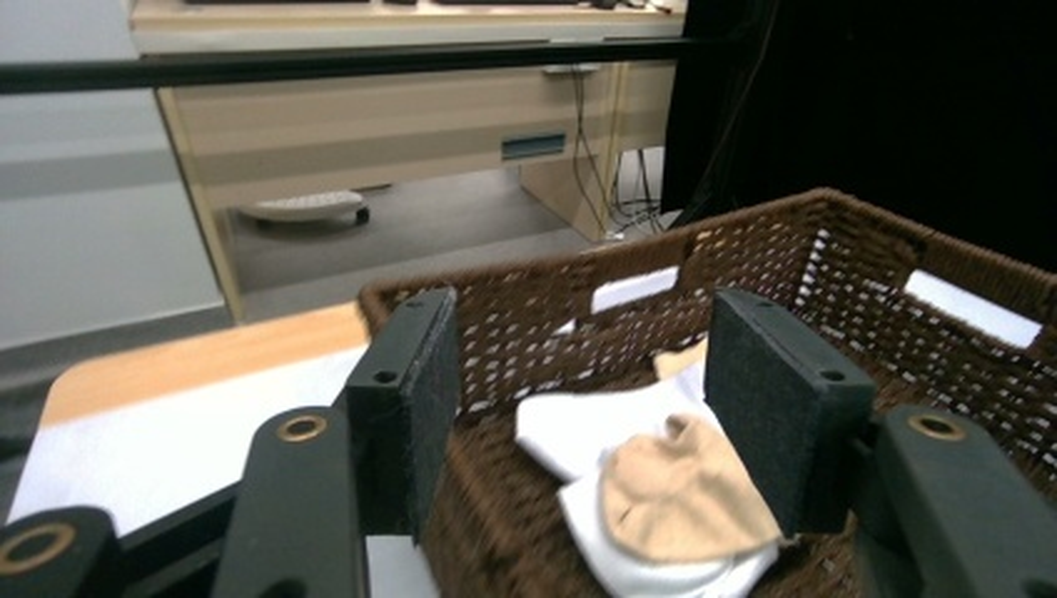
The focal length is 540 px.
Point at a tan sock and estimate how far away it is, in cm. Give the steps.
Pixel: (684, 507)
Endpoints: (644, 437), (710, 560)
Span in pixels = sqrt((710 - 644)^2 + (560 - 437)^2) = 140 px
True span: about 6.8 cm
Depth = focal length * true span / span in pixels = 540 * 6.8 / 140 = 26.2 cm
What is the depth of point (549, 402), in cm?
36.3
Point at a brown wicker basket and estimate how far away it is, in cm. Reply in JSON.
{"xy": [816, 250], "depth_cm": 45.7}
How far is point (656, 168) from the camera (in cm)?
193.5
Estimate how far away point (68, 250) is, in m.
1.204
